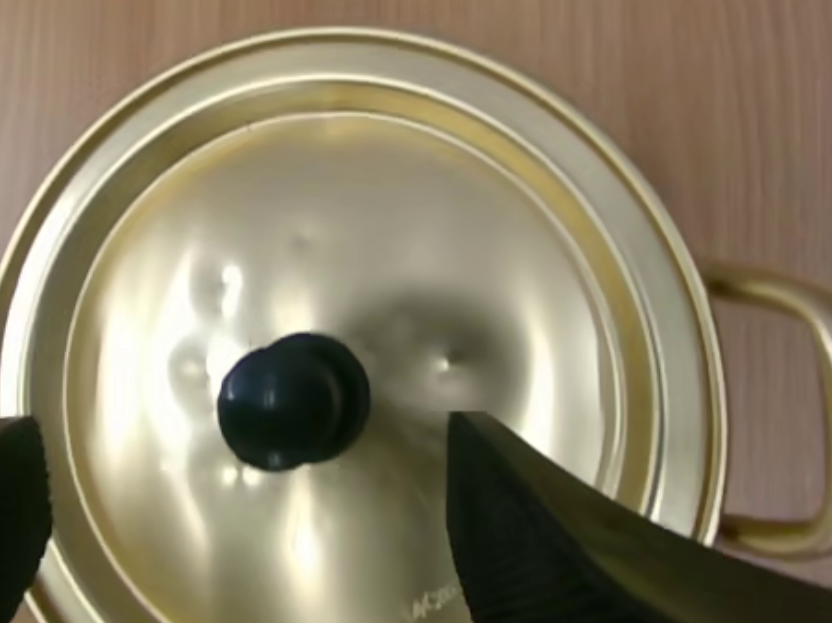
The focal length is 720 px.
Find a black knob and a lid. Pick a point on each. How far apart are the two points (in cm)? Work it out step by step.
Black knob: at (292, 400), depth ~ 13.4 cm
Lid: at (460, 246), depth ~ 15.8 cm
Offset across the image ~ 4.6 cm
Depth offset = 15.8 - 13.4 = 2.4 cm
Distance = sqrt(offset across the image**2 + depth offset**2) = sqrt(4.6**2 + 2.4**2) = 5.2 cm
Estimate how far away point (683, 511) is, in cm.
13.9
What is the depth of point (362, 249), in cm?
16.1
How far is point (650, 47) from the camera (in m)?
0.22
